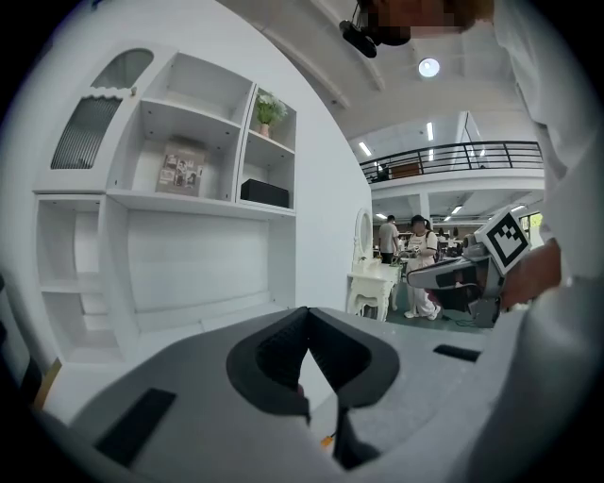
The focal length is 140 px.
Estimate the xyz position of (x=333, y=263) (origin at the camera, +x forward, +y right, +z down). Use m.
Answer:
(1.312, 0.272, 0.239)

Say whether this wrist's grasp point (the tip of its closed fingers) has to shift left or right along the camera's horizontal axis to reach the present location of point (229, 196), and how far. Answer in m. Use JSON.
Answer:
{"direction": "left", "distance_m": 0.265}

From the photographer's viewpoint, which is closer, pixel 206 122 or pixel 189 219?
pixel 206 122

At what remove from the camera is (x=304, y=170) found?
1.01 meters

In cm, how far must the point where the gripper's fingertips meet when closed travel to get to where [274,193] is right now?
55.1

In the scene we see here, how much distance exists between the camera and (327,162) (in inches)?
49.61

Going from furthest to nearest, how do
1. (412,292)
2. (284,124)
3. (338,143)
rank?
(412,292)
(338,143)
(284,124)

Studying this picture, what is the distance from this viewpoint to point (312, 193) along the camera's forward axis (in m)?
1.08

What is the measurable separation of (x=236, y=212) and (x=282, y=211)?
0.20 m

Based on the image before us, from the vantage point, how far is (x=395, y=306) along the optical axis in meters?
2.01

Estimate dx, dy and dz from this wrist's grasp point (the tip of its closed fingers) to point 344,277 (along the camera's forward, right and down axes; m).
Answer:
(1.397, 0.436, 0.383)

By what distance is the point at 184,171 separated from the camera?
0.42m

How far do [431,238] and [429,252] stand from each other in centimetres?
19.1

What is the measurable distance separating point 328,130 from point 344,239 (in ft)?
3.92

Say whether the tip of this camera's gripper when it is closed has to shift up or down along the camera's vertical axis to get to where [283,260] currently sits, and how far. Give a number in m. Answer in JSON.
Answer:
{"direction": "down", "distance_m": 0.061}

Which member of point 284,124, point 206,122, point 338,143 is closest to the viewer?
point 206,122

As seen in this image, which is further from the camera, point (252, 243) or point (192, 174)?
point (252, 243)

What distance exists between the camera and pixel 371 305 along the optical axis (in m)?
1.47

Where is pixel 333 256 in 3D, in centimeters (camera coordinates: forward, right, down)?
(131.1, 27.1, 16.7)

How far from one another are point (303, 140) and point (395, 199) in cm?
394.3

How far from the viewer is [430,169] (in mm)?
2955

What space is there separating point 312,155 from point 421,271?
117.8 cm

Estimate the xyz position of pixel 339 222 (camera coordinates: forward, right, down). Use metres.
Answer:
(1.396, 0.347, -0.164)

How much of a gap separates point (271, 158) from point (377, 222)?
18.823 feet

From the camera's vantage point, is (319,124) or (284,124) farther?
(319,124)

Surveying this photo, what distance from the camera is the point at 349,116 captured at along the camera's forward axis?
147.61 inches

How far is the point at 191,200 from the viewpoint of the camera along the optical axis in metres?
0.35
